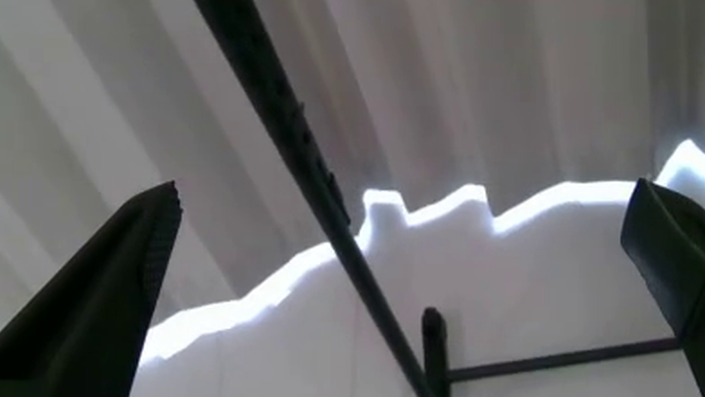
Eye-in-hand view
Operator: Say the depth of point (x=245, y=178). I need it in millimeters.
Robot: About 1134 mm.
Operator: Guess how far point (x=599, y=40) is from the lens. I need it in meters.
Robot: About 0.928 m.
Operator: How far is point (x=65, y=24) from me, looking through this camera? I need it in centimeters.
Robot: About 92.8 cm.
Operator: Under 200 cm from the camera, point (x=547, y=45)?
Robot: Yes.
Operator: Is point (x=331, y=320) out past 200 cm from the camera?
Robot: No.
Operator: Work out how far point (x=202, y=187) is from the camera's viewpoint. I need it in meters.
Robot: About 1.101 m.
